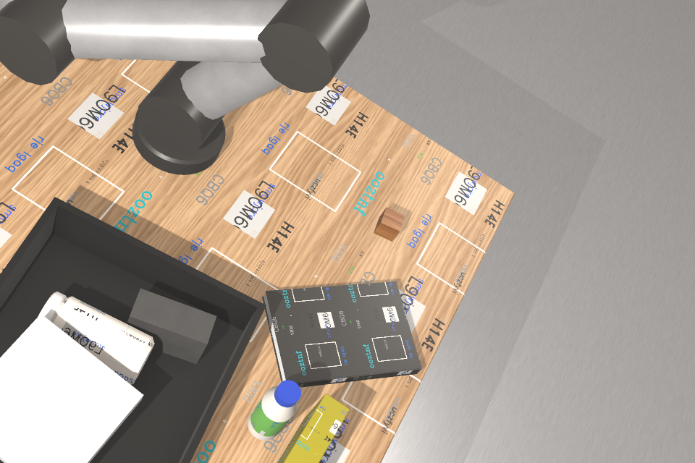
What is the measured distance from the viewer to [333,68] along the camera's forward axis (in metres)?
1.175

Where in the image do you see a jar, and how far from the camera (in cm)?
[100,335], 121.6 cm

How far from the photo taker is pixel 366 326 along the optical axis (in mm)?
1409

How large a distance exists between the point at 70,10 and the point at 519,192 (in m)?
1.697

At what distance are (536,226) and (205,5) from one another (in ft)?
5.331

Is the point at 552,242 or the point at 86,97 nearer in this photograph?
the point at 86,97

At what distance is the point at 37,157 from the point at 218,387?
0.425 meters

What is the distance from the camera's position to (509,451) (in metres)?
2.293

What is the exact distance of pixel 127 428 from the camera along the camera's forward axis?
48.75 inches

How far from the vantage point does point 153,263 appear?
1.306 metres

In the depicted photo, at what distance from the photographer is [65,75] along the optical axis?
1.473m

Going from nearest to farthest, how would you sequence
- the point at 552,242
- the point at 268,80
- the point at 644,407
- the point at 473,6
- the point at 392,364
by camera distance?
the point at 268,80, the point at 392,364, the point at 644,407, the point at 552,242, the point at 473,6

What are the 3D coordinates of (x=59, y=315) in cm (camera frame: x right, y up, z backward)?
(-34.3, -10.0, -121.1)

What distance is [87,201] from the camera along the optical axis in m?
1.381

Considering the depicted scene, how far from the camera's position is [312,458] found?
120.5 centimetres

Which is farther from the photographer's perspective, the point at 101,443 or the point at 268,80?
the point at 268,80

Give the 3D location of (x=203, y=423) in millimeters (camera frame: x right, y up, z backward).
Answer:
(-169, -226, -1198)

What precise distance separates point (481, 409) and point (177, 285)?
1176 millimetres

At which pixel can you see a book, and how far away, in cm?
[340,333], 138.9 cm
